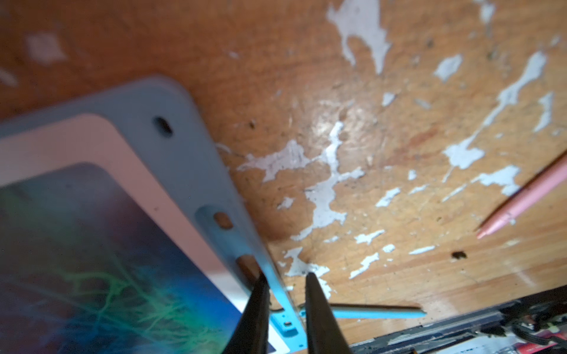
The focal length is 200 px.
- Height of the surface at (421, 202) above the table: 0.0 centimetres
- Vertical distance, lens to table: 4.8 centimetres
